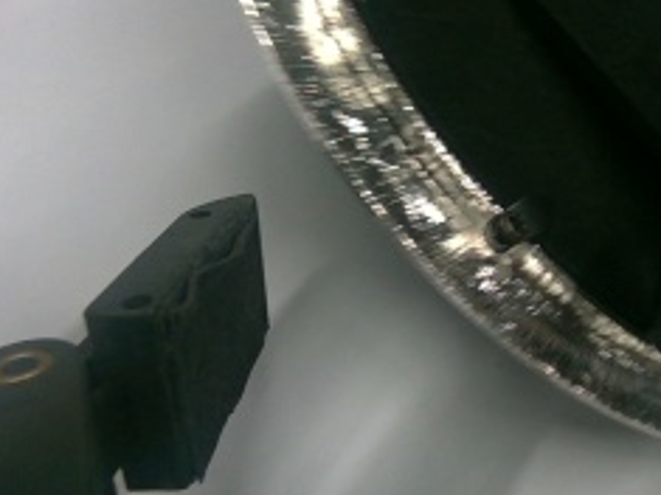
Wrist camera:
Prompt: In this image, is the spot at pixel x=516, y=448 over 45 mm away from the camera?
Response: Yes.

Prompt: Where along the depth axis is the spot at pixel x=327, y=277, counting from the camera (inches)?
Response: The distance between the lens and the spot at pixel x=327, y=277 is 4.9 in.

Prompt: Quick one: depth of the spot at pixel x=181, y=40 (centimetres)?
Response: The distance between the lens and the spot at pixel x=181, y=40 is 15.2 cm.

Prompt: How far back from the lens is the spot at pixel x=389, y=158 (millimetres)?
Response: Seen from the camera, the spot at pixel x=389, y=158 lies at a depth of 88 mm.

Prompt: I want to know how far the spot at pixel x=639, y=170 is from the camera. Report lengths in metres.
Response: Along the camera's viewing axis, the spot at pixel x=639, y=170 is 0.104 m out.

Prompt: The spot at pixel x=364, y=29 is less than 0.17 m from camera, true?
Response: Yes.

